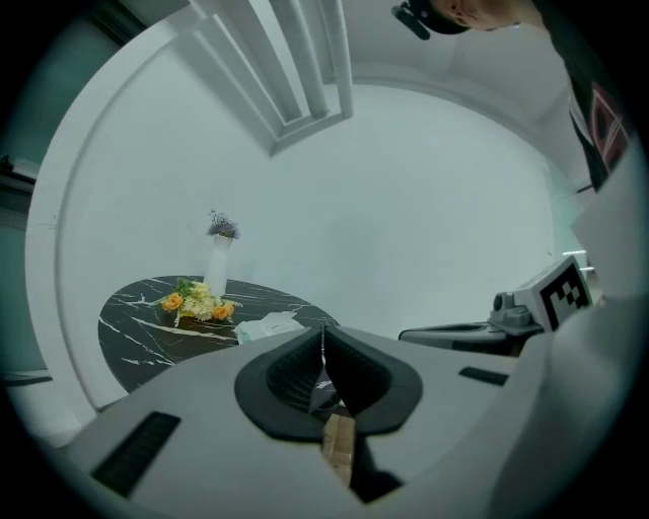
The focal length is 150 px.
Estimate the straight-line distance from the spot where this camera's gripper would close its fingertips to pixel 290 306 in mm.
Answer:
597

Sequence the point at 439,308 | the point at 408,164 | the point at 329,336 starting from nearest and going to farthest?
the point at 329,336 → the point at 439,308 → the point at 408,164

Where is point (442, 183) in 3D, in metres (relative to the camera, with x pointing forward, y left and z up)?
(0.701, -0.692, 0.417)

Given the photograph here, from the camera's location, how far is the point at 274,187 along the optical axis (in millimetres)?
934

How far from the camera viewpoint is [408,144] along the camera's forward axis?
2.498ft

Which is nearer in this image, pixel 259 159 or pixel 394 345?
pixel 394 345

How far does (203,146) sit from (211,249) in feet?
1.711

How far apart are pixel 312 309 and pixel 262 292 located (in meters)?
0.273

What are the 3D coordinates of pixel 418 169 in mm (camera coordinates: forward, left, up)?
(739, -558, 506)

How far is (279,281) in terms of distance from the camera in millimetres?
866

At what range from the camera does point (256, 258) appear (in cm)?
91.6

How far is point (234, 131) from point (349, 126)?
2.414ft

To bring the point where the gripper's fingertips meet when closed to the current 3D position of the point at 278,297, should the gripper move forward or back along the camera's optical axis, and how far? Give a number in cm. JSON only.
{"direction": "forward", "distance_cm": 62.7}

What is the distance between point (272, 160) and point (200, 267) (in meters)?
0.844

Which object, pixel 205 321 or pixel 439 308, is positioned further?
pixel 439 308

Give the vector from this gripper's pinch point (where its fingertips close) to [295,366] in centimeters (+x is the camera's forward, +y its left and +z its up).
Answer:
(-4.1, 2.2, -0.5)

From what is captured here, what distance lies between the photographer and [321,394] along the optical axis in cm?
22.3

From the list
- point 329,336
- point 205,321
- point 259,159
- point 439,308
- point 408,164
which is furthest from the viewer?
point 259,159

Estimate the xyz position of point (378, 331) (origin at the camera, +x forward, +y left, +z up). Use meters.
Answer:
(0.720, -0.290, -0.396)

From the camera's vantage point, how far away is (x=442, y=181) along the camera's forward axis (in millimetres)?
702

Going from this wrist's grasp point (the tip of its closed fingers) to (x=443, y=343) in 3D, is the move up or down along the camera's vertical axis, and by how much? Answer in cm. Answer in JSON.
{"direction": "down", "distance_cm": 2.2}

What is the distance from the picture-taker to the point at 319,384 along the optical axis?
24.7cm

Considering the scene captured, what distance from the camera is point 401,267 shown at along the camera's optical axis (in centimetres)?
72.8

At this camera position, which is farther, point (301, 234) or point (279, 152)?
point (279, 152)

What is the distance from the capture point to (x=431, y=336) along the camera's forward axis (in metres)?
0.113

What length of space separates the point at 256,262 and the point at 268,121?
98.0cm

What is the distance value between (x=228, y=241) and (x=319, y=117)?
1.118 m
